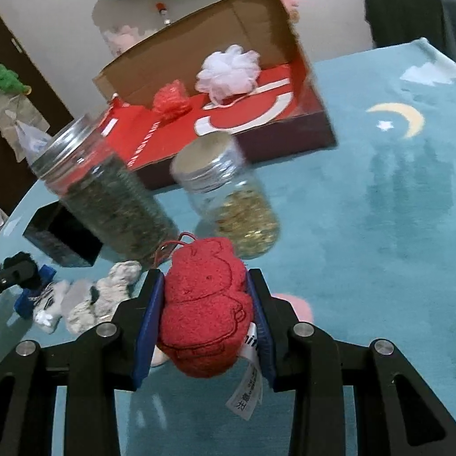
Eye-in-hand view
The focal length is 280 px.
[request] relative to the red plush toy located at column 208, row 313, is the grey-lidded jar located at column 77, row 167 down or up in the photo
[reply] up
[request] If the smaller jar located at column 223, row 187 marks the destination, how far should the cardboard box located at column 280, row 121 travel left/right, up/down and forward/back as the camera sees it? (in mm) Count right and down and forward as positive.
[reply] (-49, 56, -52)
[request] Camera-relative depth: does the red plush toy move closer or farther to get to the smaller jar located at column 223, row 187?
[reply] farther
